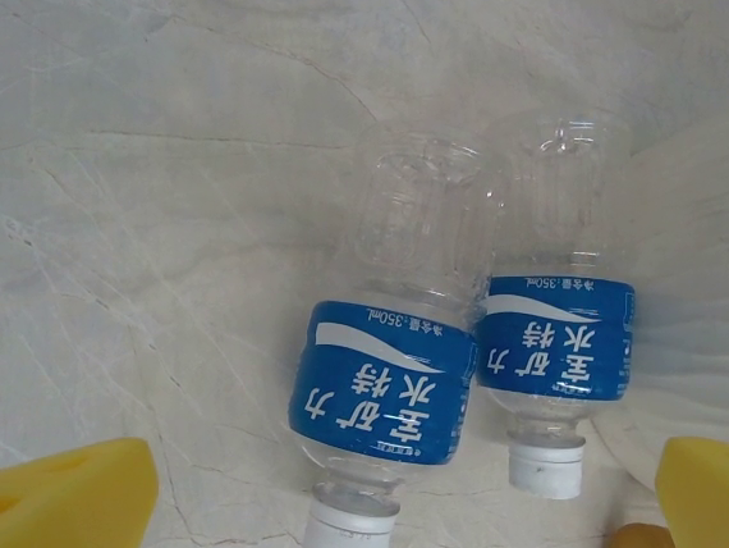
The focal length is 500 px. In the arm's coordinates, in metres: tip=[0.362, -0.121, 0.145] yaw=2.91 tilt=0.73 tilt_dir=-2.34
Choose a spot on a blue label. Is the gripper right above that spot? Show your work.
Blue label: pixel (385, 375)
Going straight down, the gripper lands at: (302, 416)
Offset right in the picture ≈ 0.023 m
Offset up in the picture ≈ 0.013 m
Picture right, in the arm's axes = (cos(yaw), sin(yaw)) = (cos(2.91), sin(2.91)) = (-0.973, 0.230)
Picture up, in the arm's axes = (-sin(yaw), cos(yaw)) = (-0.230, -0.973)
Move = offset right * picture right + offset up * picture up = 0.023 * (-0.973, 0.230) + 0.013 * (-0.230, -0.973) = (-0.025, -0.007) m
Goal = tip + move = (0.362, -0.121) + (-0.025, -0.007) = (0.337, -0.128) m
Length of the move = sqrt((-0.025)^2 + (-0.007)^2) = 0.026 m
Lined up (within 0.02 m)? 0.026 >= 0.02, so no
